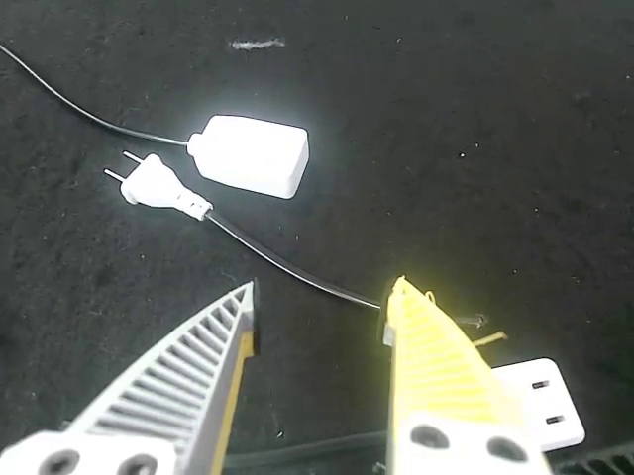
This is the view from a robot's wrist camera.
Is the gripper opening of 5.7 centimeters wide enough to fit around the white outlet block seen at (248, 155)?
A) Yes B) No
A
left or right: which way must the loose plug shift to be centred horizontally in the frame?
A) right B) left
A
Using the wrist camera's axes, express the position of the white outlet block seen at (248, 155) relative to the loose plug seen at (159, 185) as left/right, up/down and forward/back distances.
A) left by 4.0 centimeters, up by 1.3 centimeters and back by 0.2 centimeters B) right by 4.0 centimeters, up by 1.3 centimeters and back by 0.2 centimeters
B
